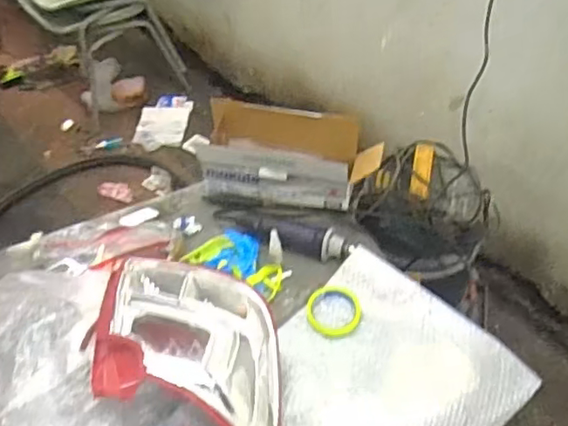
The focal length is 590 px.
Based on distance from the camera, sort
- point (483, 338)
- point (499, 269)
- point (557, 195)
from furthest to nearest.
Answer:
point (499, 269) > point (557, 195) > point (483, 338)

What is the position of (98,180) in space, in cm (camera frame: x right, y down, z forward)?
(-71.9, -12.7, 227.6)

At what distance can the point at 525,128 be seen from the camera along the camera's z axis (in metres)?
1.638

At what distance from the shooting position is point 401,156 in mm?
1354

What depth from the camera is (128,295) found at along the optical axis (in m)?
0.995

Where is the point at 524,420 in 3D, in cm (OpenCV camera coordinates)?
(63.7, 54.8, 154.8)

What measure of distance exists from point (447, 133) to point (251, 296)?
1170mm

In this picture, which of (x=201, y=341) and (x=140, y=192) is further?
(x=140, y=192)

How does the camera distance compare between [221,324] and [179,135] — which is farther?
[179,135]

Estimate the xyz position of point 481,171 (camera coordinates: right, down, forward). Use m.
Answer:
(0.614, -0.129, 1.823)

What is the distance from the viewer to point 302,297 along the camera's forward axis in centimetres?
109.5

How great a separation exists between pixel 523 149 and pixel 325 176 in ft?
2.518

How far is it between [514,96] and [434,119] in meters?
0.348

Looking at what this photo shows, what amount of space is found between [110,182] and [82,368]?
4.509ft

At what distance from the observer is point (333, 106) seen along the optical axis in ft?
7.711

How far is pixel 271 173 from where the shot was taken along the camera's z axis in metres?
1.217

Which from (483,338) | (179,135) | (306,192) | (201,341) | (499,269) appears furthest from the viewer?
(179,135)

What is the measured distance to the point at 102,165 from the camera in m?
2.326

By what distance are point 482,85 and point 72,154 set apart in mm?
1624

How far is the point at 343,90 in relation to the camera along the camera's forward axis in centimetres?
227.0

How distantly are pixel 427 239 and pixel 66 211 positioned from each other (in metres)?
1.458

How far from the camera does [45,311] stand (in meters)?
1.075

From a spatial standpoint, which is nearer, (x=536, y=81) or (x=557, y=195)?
(x=536, y=81)
